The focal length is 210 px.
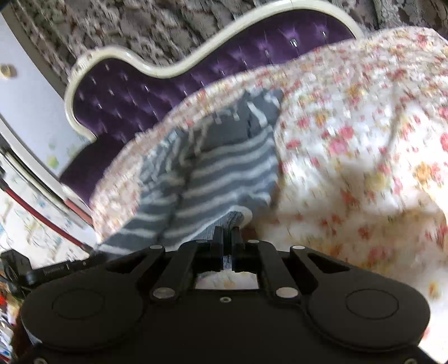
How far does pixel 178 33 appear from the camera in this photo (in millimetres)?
620

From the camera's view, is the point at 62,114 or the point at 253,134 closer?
the point at 253,134

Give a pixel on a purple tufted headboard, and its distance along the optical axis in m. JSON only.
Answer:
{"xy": [126, 95], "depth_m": 0.820}

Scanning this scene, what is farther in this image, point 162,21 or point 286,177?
point 162,21

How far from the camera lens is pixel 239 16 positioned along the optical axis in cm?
52.7

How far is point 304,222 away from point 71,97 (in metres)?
1.121

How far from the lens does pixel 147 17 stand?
0.608m

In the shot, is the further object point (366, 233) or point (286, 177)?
point (286, 177)

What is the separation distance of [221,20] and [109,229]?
0.756 metres

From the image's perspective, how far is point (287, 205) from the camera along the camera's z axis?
0.807 feet

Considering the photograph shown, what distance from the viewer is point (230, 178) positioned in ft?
1.005

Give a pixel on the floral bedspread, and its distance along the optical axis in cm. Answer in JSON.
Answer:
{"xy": [364, 140], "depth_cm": 22.6}

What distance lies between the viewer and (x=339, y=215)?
221 mm

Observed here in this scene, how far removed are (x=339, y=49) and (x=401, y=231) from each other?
1.593 feet

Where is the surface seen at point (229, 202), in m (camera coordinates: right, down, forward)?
(0.004, 0.024, 0.271)

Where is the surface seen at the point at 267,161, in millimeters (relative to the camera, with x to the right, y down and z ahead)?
(56, -32, 284)

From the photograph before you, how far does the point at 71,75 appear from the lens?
738 millimetres

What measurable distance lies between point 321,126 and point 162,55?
0.746 m

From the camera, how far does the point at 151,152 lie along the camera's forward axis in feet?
2.067
